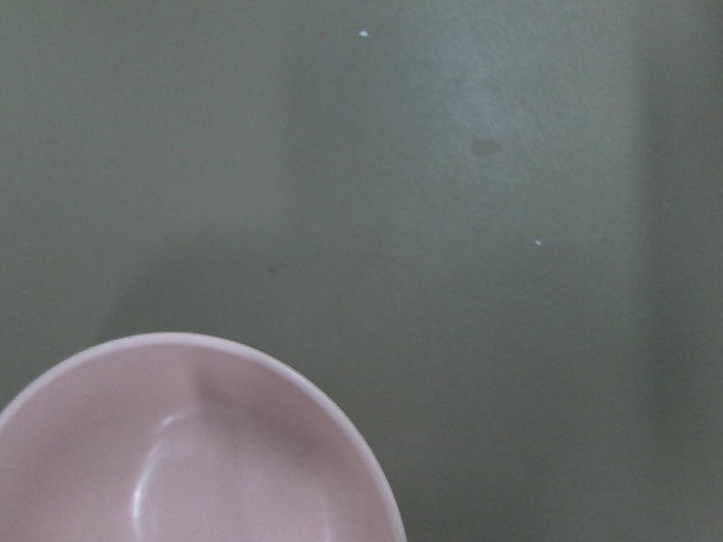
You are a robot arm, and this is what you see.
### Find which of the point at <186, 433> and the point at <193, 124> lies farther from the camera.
point at <193, 124>

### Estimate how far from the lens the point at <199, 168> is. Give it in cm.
26.6

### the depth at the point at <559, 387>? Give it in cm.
23.3

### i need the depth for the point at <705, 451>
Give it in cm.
22.3

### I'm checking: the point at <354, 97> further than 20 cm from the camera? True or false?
true

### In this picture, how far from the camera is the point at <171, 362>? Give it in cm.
20.0

